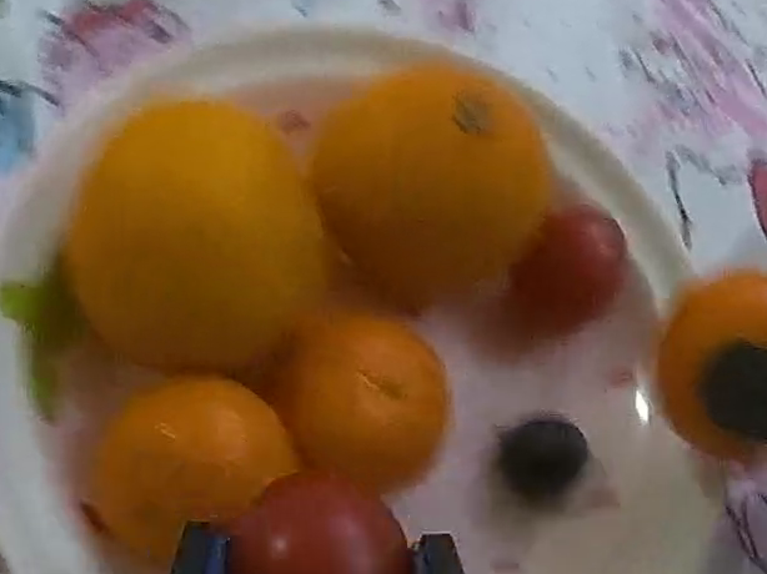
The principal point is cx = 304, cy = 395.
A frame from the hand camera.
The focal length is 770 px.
position of the dark berry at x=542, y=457 wrt camera, x forward, y left, z up, units cm?

(19.0, -5.8, -2.5)

